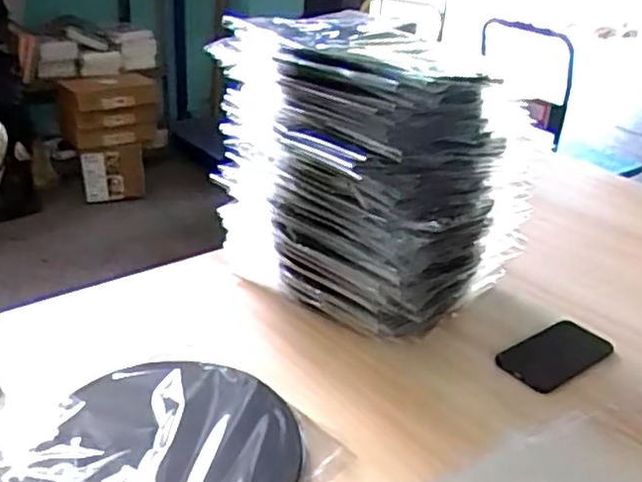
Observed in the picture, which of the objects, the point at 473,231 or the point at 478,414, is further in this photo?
the point at 473,231

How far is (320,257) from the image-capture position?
2.493ft

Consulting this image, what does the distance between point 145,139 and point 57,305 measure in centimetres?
206.0

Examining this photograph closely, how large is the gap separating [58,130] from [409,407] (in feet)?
7.981

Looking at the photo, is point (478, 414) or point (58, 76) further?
point (58, 76)

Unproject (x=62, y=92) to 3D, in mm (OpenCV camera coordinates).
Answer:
(-1029, -591, 2671)

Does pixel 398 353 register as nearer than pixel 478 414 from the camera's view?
No

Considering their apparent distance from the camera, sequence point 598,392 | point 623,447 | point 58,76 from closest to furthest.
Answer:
point 623,447 < point 598,392 < point 58,76

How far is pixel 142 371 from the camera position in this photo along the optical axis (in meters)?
0.708

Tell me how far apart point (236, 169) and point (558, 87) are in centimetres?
224.9

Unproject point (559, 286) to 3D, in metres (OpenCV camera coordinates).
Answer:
(0.326, 0.062, 0.905)

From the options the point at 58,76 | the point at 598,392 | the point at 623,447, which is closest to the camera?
the point at 623,447

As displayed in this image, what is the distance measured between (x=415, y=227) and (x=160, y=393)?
1.040ft

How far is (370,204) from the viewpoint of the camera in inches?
27.13

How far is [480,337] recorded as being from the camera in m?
0.818

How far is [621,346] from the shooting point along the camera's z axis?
82.0 cm

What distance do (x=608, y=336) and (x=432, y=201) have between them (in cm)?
31.6

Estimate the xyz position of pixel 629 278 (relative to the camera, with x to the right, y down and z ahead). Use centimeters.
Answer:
(44.2, 5.4, 94.7)

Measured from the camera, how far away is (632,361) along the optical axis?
2.625ft

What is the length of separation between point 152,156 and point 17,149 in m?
0.614

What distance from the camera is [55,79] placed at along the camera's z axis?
265.1 centimetres

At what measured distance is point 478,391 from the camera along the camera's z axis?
0.731 metres

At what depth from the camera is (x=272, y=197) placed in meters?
0.828
